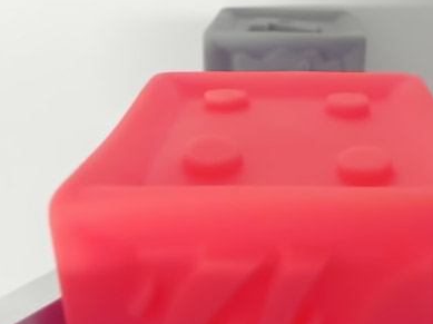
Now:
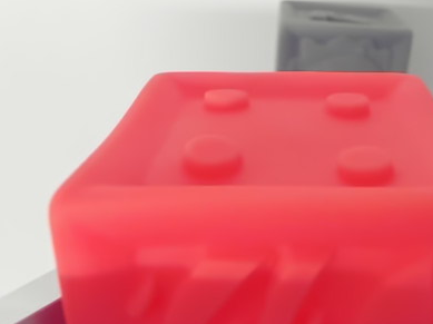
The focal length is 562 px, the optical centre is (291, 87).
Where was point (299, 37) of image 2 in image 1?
[231, 52]
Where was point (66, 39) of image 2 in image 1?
out of view
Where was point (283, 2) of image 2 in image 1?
[223, 11]
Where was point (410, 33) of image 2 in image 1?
[363, 41]
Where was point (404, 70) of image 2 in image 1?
hidden
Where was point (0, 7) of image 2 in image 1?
out of view
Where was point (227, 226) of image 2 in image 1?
moved
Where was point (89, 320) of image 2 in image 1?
on the gripper
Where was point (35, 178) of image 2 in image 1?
out of view
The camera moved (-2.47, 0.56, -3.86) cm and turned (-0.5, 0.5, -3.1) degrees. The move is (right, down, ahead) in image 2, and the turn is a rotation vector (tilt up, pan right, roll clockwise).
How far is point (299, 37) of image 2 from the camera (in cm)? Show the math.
In image 1: (231, 52)
Lens distortion: small
Without the rotation = (231, 52) rotated by (0.5, -0.5, 3.1) degrees = (228, 44)
Shift in x = 228 - 299 = -71 px
Pixels from centre = 228 - 291 = -63 px
Depth = (focal length · move right - pixels from centre · move ahead) / shift = (562 · (-2.47) - (-63) · (-3.86)) / (-71) = (-1388.14 - 243.18) / (-71) = -1631.32 / (-71) = 23.0 cm
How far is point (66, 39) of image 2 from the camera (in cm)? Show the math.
In image 1: out of view, so can't triangulate
Estimated depth ≈ 28.1 cm
